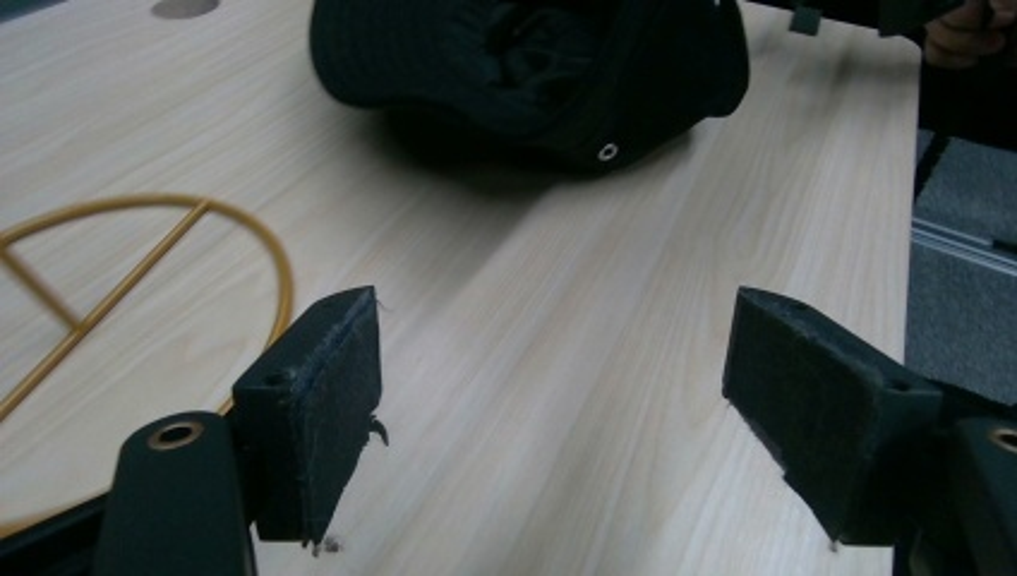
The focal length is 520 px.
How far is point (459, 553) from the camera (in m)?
0.163
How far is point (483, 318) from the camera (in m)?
0.220
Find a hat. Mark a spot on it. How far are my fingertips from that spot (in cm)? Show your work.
Where the fingertips would meet: at (553, 322), depth ~ 11.4 cm
Hat: at (509, 66), depth ~ 31.5 cm
Forward = object depth - fingertip depth = 31.5 - 11.4 = 20.1 cm
Right of the fingertips ~ -0.9 cm
Down from the fingertips ~ -14.2 cm
Straight-line distance = sqrt(forward**2 + right**2 + down**2) = sqrt(20.1**2 + (-0.9)**2 + (-14.2)**2) = 24.6 cm
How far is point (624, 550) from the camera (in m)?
0.164
